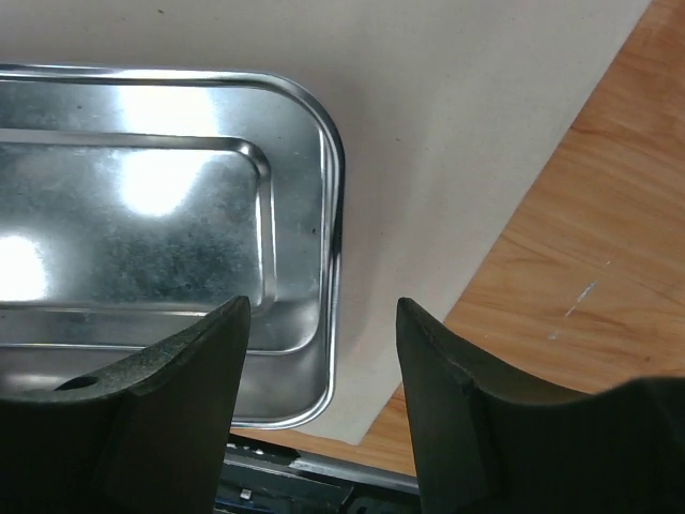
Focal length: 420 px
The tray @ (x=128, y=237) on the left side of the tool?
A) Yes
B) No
A) Yes

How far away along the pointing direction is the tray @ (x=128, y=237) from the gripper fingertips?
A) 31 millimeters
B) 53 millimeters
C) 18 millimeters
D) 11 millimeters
B) 53 millimeters

